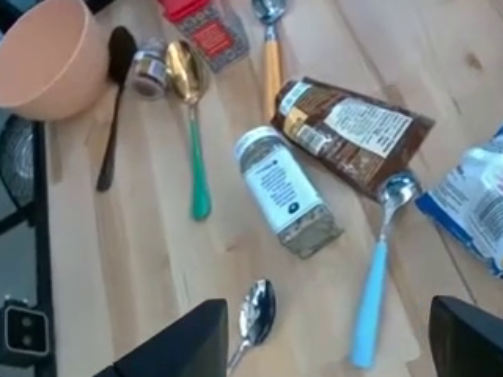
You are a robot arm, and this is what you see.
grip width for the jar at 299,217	42mm
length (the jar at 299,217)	111mm
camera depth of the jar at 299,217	374mm
